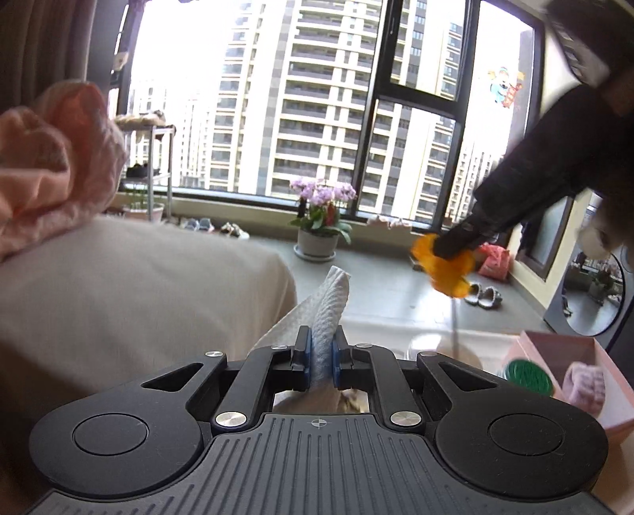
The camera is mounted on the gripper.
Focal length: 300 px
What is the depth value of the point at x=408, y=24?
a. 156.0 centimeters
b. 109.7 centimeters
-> a
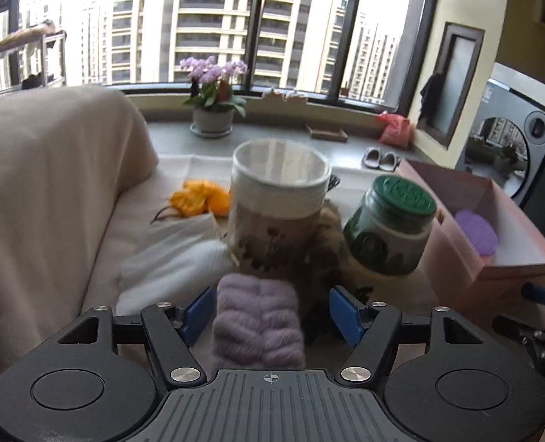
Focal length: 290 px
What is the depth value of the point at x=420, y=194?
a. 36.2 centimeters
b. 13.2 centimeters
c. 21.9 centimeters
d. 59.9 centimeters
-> c
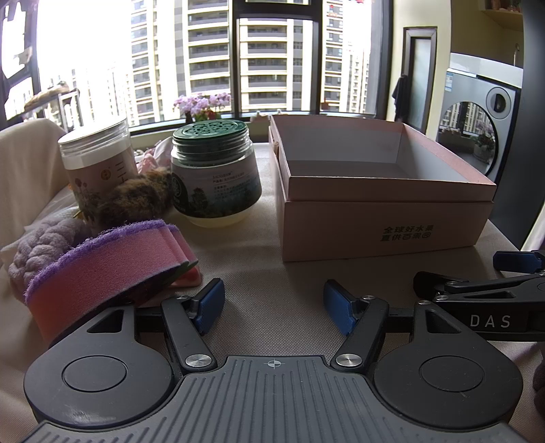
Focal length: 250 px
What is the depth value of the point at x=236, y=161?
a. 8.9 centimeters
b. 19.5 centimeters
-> b
